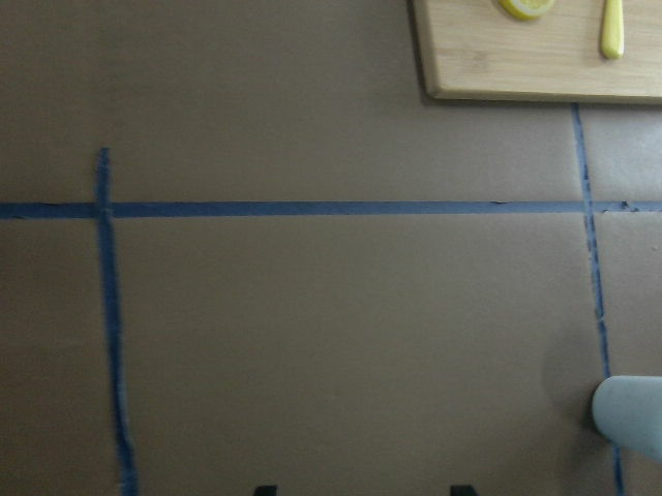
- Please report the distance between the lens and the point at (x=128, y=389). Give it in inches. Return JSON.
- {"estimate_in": 11.9}
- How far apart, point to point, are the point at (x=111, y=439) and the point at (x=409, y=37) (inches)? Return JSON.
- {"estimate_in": 14.3}
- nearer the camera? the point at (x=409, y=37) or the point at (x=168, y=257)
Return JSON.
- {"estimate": "point at (x=168, y=257)"}
